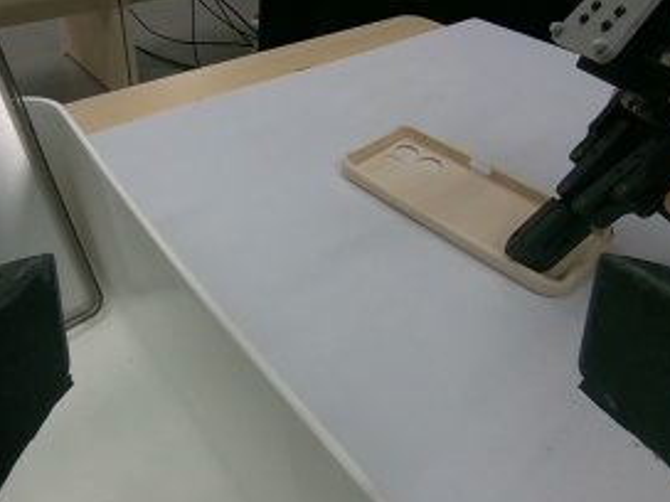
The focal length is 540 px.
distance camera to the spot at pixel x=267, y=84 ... 479 millimeters
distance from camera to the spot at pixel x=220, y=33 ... 1956 millimeters
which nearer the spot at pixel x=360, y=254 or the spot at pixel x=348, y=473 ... the spot at pixel x=348, y=473
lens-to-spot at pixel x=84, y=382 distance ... 234 millimeters
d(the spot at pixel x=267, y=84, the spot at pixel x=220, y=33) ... 1665 millimeters
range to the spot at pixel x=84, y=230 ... 260 millimeters
